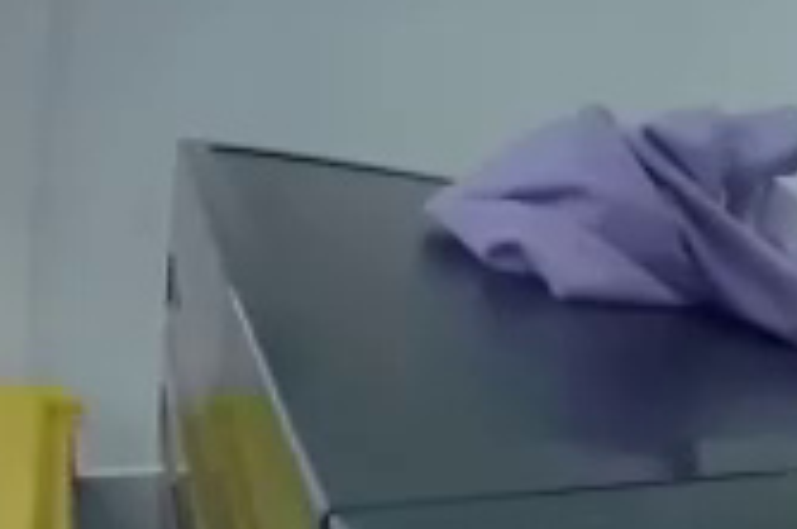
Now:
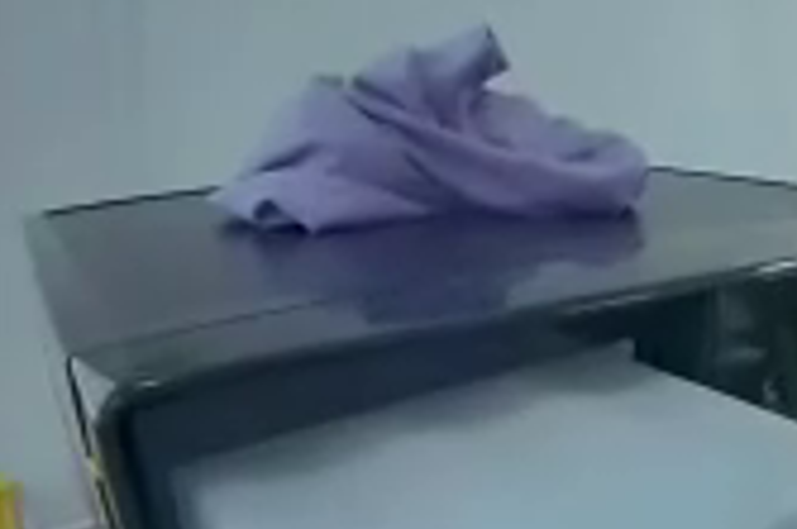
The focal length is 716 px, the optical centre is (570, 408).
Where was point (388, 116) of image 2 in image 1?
[675, 184]
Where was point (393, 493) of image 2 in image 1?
out of view
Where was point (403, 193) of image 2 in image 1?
[661, 275]
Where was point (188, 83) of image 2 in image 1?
[378, 39]
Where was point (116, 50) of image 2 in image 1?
out of view
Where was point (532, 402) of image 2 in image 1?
out of view
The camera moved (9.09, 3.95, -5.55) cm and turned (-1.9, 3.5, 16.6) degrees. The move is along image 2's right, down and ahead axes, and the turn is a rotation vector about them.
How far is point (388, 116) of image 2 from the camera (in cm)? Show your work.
Same point in image 1: (675, 184)
Lens distortion: too large to triangulate
Depth by eye ≈ 35.6 cm
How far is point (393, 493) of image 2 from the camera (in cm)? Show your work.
Same point in image 1: out of view, so can't triangulate
Depth by eye ≈ 14.4 cm
